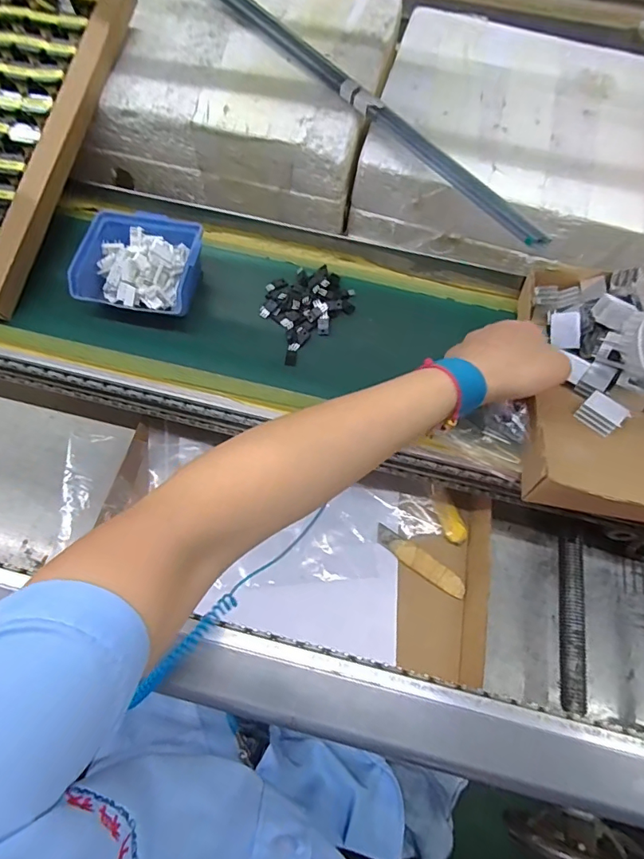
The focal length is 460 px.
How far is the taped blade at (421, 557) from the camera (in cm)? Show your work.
Endpoints: (377, 532), (465, 593)
Real size ≈ 10.4 cm
Apparent size = sqrt((465 - 377)^2 + (593 - 532)^2) = 107 px
Distance from the camera = focal length * real size / apparent size = 460 * 10.4 / 107 = 44.7 cm
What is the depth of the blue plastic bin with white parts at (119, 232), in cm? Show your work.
Endpoints: (75, 252), (200, 275)
Real size ≈ 11.9 cm
Apparent size = sqrt((200 - 75)^2 + (275 - 252)^2) = 127 px
Distance from the camera = focal length * real size / apparent size = 460 * 11.9 / 127 = 43.1 cm
